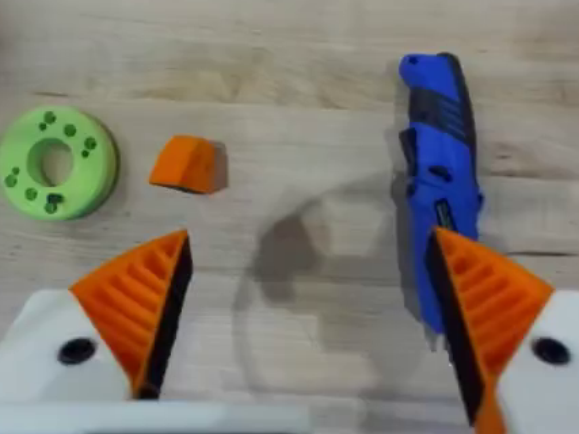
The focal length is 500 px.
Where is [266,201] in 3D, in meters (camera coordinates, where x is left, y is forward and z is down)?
(0.018, 0.397, -0.013)

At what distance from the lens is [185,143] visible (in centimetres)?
34.6

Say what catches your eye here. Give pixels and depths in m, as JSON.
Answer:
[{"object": "blue screwdriver", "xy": [442, 143], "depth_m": 0.352}]

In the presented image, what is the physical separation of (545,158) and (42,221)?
0.406 m

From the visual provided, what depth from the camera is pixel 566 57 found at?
0.384m

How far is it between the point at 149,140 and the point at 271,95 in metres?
0.105

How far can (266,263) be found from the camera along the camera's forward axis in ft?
1.300

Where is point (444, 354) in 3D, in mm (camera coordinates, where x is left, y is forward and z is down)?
(-121, 386, 108)

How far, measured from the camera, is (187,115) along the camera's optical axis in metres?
0.403

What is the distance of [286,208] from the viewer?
39.6cm

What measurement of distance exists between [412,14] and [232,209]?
0.695 feet

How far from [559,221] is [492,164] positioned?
0.068 meters

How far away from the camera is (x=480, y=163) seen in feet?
1.268

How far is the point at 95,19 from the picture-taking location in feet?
1.343

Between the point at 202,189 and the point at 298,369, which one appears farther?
the point at 298,369

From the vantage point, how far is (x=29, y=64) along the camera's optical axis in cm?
41.2

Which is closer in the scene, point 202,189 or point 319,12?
point 202,189

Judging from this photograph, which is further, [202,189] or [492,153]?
[492,153]
